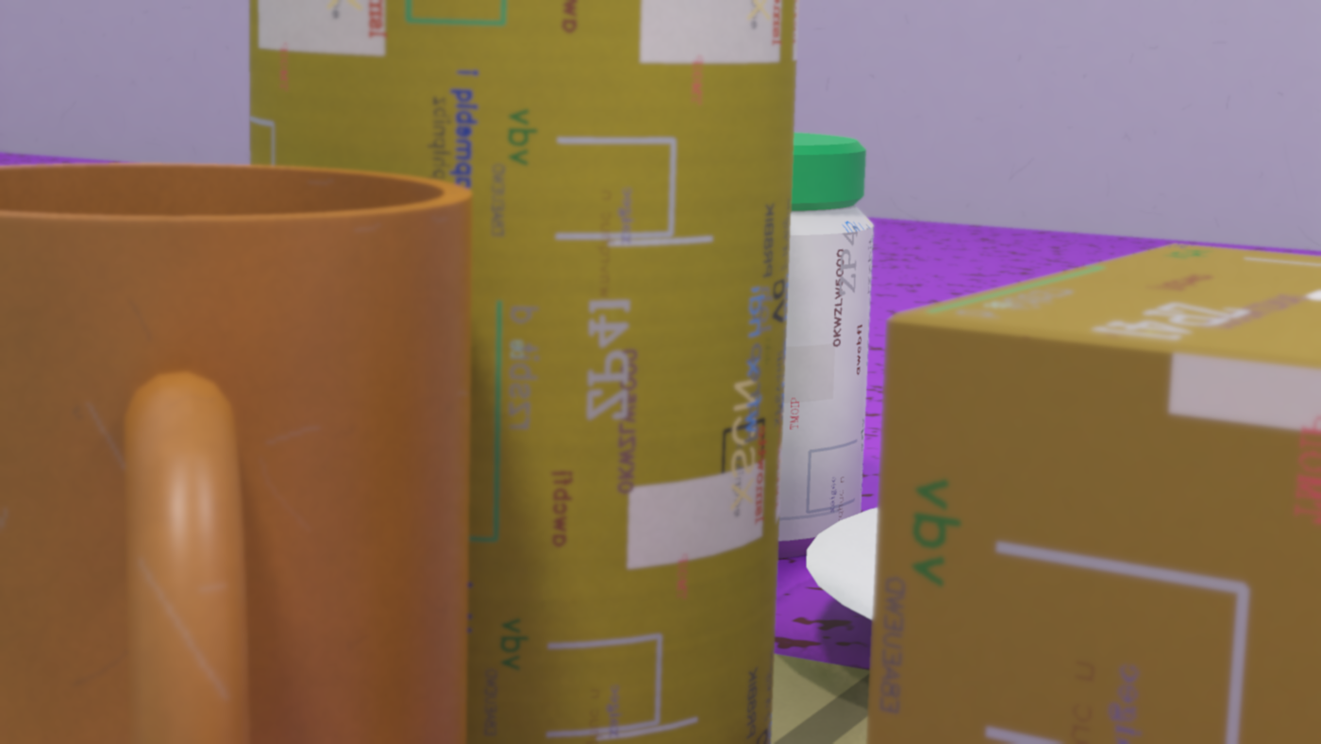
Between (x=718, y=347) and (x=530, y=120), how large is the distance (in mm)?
40

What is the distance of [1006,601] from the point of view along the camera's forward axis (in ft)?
0.725

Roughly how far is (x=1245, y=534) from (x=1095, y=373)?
21mm

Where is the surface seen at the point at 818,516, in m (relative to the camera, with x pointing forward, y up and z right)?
(0.502, -0.034, 0.037)

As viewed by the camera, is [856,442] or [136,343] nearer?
[136,343]

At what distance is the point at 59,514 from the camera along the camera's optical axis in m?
0.209

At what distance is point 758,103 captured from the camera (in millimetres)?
281

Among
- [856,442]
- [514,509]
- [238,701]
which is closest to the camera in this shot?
[238,701]

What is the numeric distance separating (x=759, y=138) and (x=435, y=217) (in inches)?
2.75

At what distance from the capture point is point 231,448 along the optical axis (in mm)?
190

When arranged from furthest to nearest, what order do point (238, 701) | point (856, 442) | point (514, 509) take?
point (856, 442) > point (514, 509) > point (238, 701)

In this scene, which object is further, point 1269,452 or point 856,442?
point 856,442

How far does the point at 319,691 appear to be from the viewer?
0.220 meters

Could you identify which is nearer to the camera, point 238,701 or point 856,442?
point 238,701

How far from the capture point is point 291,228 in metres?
0.210

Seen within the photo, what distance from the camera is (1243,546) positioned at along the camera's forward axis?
8.15 inches

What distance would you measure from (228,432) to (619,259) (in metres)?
0.088

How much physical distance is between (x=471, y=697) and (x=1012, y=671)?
0.273ft

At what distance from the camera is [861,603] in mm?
405

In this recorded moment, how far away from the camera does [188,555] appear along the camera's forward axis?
18.0 cm

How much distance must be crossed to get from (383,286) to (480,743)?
83mm

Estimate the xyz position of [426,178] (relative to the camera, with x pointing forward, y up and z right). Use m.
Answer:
(0.257, 0.023, -0.028)

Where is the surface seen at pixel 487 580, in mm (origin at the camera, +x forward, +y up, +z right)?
(274, -27, -22)
